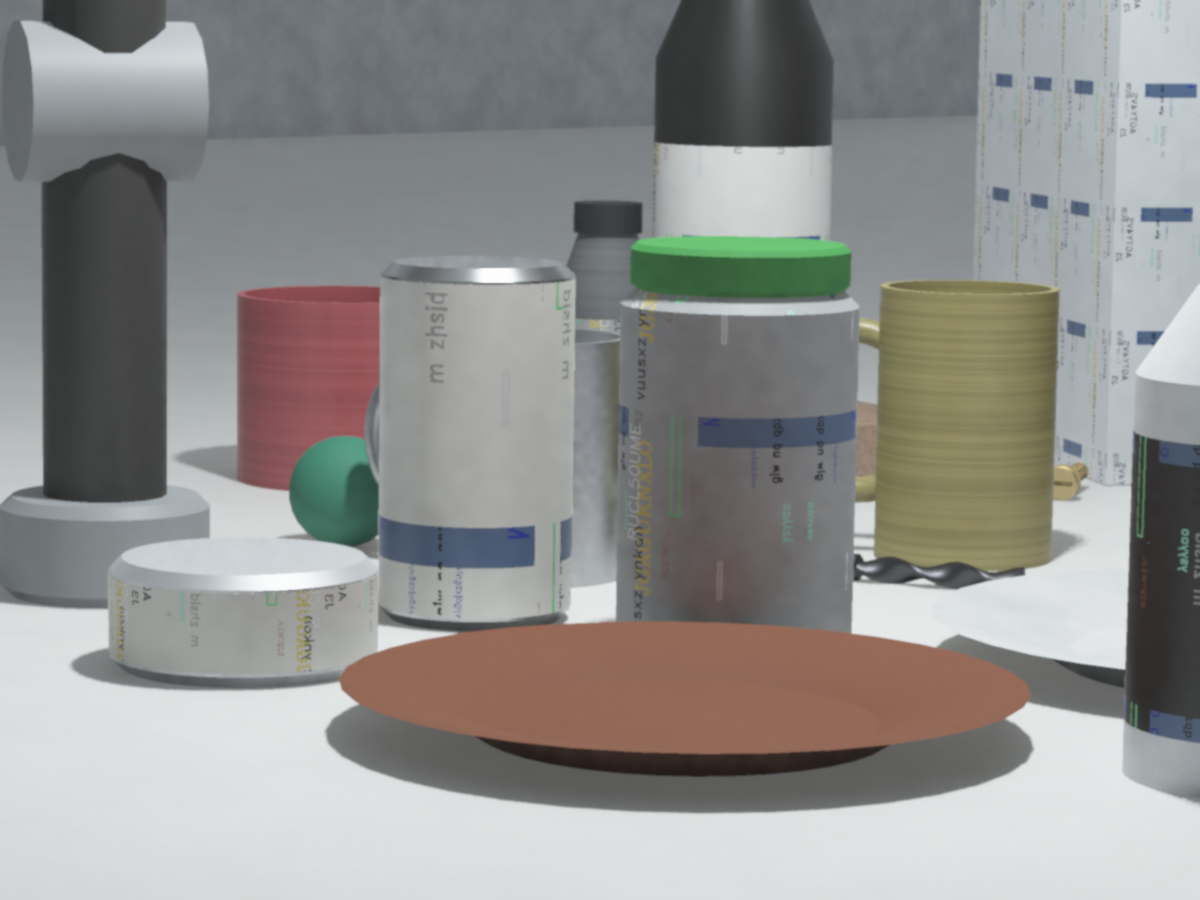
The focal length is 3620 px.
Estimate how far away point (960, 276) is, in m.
2.771
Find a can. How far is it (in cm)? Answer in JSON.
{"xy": [476, 441], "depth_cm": 120.3}
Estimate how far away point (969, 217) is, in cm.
350.3
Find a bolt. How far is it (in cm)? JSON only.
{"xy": [1068, 480], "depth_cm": 154.7}
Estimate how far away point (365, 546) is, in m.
1.396
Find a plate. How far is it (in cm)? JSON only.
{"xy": [684, 694], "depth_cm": 109.2}
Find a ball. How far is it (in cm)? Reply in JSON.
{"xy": [336, 492], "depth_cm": 137.0}
